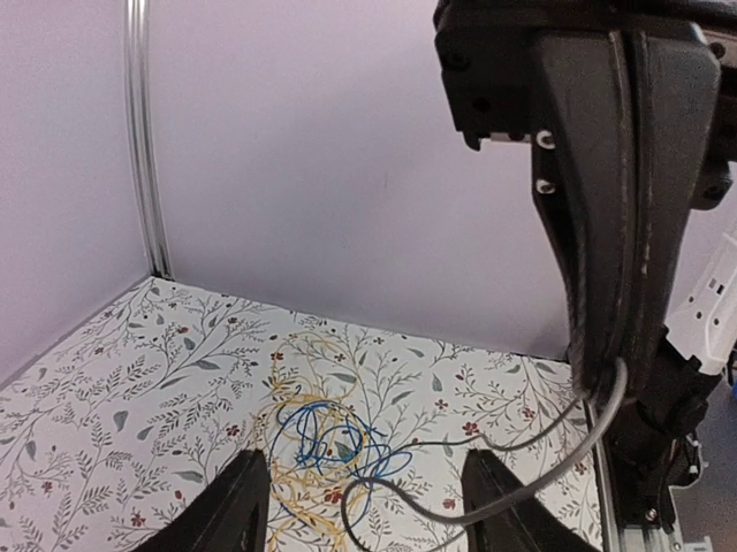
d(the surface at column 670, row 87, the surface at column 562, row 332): 54.5cm
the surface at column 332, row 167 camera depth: 52.1cm
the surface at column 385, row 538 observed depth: 27.4cm
